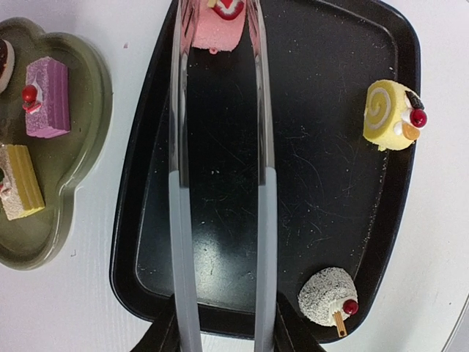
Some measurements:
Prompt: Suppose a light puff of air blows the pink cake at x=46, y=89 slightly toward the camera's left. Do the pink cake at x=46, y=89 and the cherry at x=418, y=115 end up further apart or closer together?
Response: further apart

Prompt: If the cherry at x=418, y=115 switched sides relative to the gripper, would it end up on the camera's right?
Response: no

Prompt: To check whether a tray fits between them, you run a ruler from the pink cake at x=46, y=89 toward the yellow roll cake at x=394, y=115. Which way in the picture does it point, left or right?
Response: right

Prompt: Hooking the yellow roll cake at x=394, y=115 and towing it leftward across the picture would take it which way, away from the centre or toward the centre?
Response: toward the centre

